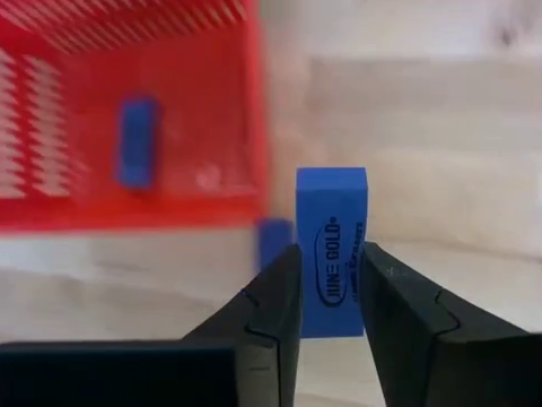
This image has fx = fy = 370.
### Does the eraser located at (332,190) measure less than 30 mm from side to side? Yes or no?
Yes.

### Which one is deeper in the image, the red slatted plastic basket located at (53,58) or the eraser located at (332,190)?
The red slatted plastic basket.

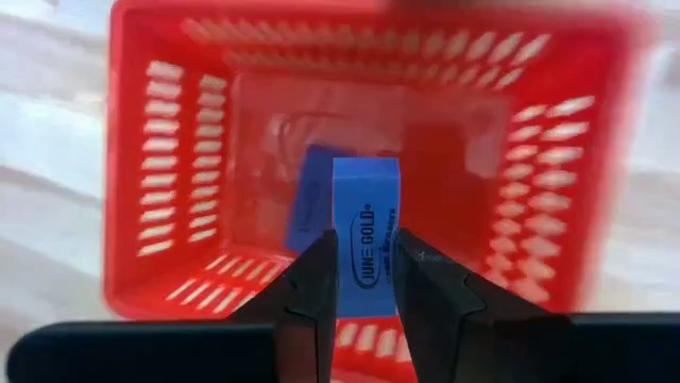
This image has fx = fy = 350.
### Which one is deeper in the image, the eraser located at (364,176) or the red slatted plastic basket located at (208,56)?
The red slatted plastic basket.

